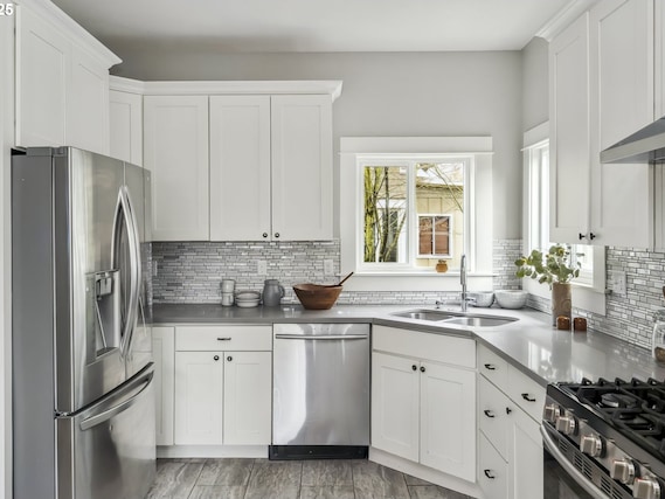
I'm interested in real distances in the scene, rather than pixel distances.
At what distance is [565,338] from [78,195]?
2283mm

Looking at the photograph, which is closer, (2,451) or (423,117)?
(2,451)

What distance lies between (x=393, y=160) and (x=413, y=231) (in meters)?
0.54

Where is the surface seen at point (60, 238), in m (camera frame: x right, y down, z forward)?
(-1.07, -0.04, 1.99)

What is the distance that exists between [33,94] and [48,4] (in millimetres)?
403

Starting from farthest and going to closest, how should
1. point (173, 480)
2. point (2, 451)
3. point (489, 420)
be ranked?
1. point (173, 480)
2. point (489, 420)
3. point (2, 451)

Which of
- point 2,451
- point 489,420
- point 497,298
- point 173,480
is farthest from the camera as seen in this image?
point 497,298

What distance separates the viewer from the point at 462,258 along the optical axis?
3284 mm

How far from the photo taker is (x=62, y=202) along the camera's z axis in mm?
1993

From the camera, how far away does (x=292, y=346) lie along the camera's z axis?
3063 mm

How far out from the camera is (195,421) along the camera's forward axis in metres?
3.10

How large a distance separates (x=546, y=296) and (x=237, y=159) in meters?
2.17

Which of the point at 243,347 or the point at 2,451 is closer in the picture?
the point at 2,451

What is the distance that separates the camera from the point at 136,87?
10.8ft

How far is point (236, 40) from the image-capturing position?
11.2 ft

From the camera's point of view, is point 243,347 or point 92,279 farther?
point 243,347

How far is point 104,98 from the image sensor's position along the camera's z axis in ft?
9.48

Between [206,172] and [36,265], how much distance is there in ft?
4.91

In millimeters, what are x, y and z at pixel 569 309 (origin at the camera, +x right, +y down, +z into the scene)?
(1265, 318, 2689)

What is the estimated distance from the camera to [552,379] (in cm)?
174

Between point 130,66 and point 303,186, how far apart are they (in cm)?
156

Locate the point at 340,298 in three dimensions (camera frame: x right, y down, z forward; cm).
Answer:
(6, 36, 367)

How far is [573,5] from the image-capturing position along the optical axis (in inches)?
84.8
